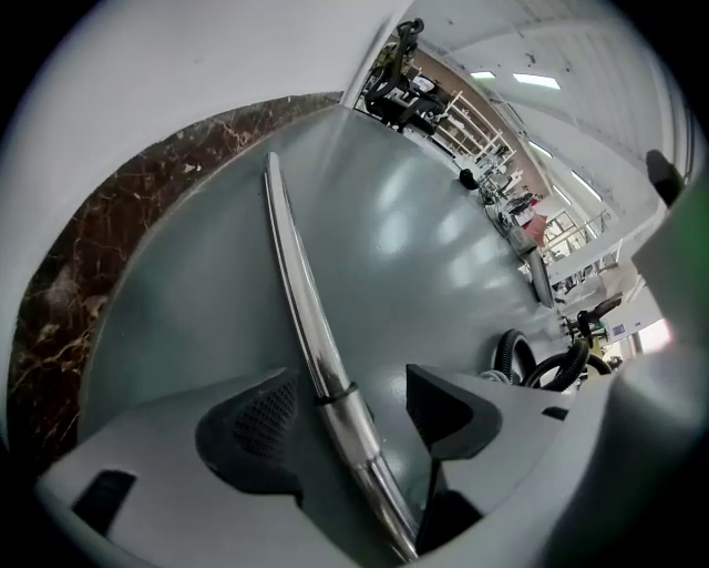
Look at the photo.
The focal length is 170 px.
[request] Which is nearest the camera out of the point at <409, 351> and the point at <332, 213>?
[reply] The point at <409, 351>.
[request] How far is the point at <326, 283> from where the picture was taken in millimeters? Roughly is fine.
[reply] 211 millimetres.
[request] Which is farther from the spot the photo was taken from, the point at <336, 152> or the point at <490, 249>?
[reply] The point at <490, 249>.
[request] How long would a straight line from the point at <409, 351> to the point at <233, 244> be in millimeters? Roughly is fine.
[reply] 274 millimetres.
